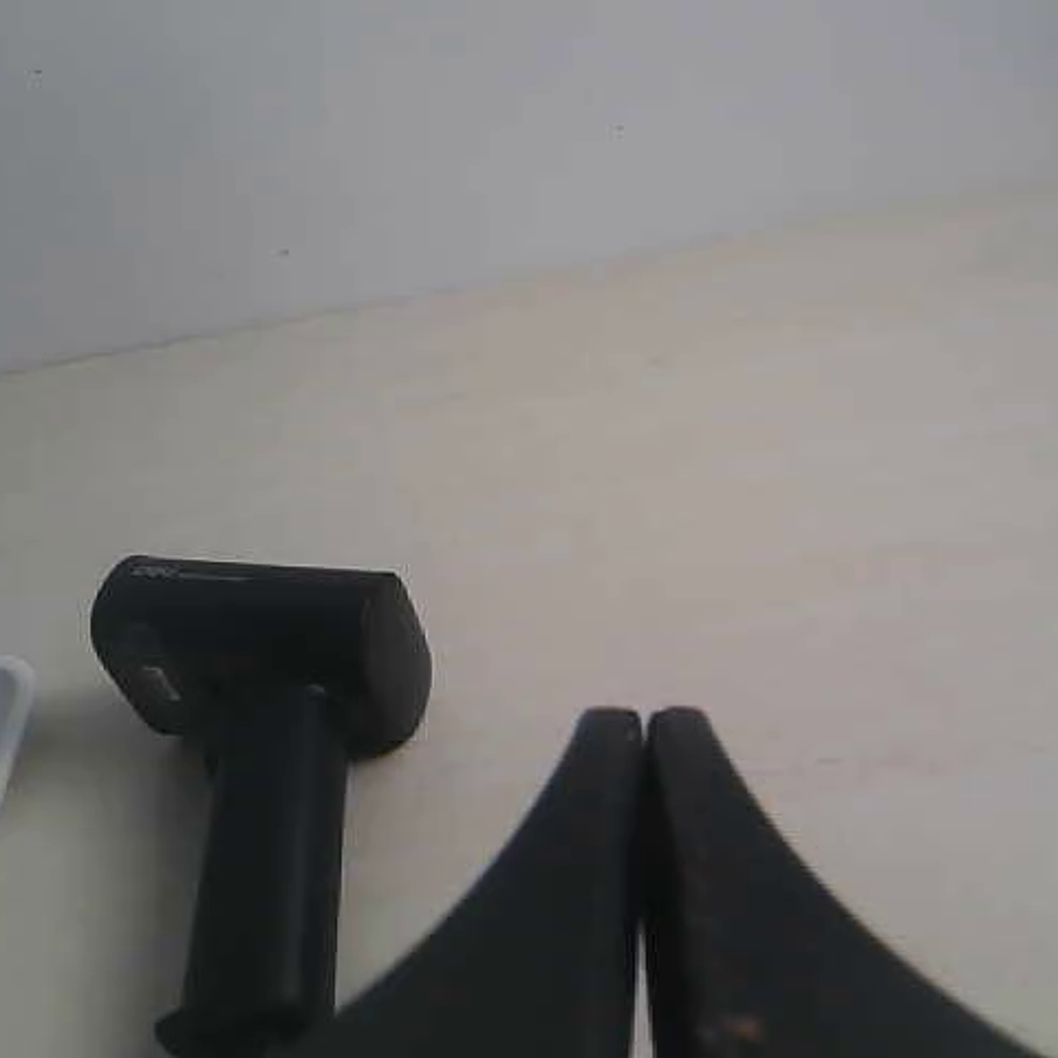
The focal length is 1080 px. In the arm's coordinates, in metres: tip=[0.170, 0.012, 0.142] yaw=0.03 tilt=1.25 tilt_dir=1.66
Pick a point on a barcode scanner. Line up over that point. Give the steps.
Barcode scanner: pixel (258, 748)
Spot straight below the gripper: below the image
Error right in the image ≈ -0.135 m
Error up in the image ≈ 0.130 m
Image right, in the arm's axes = (cos(yaw), sin(yaw)) = (cos(0.03), sin(0.03)) = (1.000, 0.030)
Image up, in the arm's axes = (-sin(yaw), cos(yaw)) = (-0.030, 1.000)
Move = error right × image right + error up × image up = -0.135 × (1.000, 0.030) + 0.130 × (-0.030, 1.000) = (-0.139, 0.126) m
Goal = tip + move = (0.170, 0.012) + (-0.139, 0.126) = (0.031, 0.138) m
Distance to move = √((-0.139)² + 0.126²) = 0.188 m
Lined up before the move (within 0.02 m)? 0.188 ≥ 0.02, so no
